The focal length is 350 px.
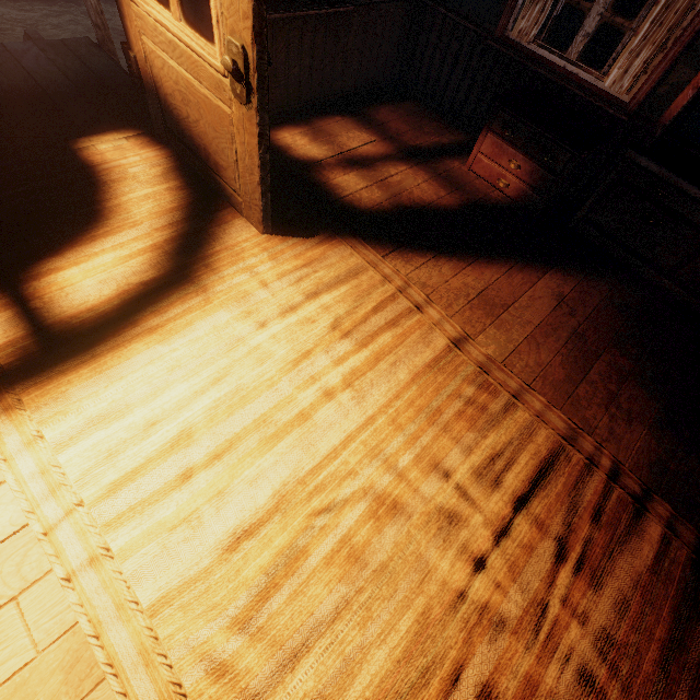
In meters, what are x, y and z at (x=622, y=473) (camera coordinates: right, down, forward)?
(1.73, 0.78, 2.22)

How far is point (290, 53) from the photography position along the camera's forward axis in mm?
3363

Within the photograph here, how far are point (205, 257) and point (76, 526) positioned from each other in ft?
5.71

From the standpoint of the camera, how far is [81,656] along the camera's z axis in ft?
4.63

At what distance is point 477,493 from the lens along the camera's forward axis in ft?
6.49

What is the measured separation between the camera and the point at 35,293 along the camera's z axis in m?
2.15

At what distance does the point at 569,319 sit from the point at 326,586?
266 cm

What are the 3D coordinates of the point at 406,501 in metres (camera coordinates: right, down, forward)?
(0.30, 0.82, 1.89)

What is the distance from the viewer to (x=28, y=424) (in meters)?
1.77

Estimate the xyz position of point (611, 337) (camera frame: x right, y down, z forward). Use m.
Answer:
(2.14, -0.10, 2.87)

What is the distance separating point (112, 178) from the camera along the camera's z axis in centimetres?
276

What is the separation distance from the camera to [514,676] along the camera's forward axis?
1.58 m

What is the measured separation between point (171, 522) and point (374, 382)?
1.30 m

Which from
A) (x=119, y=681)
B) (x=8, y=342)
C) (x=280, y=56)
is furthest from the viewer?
(x=280, y=56)

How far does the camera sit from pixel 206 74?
2125mm

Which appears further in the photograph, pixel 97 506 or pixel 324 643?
pixel 97 506

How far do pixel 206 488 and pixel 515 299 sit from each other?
2.63 meters

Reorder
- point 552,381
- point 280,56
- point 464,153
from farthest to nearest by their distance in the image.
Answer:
point 464,153
point 280,56
point 552,381

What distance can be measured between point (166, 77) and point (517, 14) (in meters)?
3.30

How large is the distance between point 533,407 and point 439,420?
706 millimetres

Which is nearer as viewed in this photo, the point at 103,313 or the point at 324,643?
the point at 324,643

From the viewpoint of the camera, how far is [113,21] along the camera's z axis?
19.6 feet

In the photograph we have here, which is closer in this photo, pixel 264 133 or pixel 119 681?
pixel 119 681
